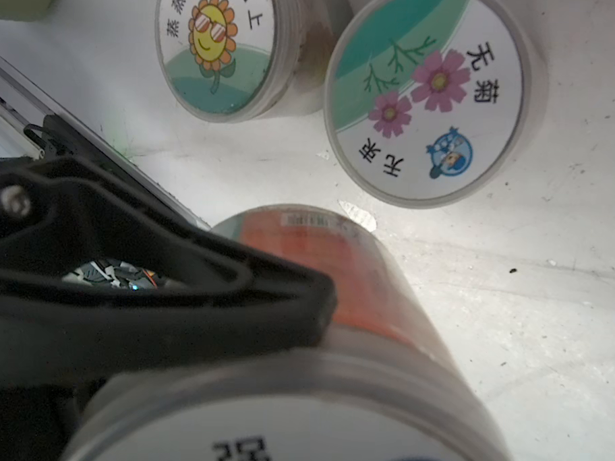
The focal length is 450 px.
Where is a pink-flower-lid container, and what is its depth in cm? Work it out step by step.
Location: (434, 86)
Endpoints: (349, 26), (506, 158)
Apparent span = √((506 - 349)² + (158 - 26)²) = 205 px
Actual span ≈ 8.1 cm
Depth = focal length · actual span / apparent span = 450 · 8.1 / 205 = 17.8 cm
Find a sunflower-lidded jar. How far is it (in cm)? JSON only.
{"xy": [250, 19], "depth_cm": 21.4}
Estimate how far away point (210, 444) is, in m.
0.059
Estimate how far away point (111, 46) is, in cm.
39.0
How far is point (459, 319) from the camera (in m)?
0.283
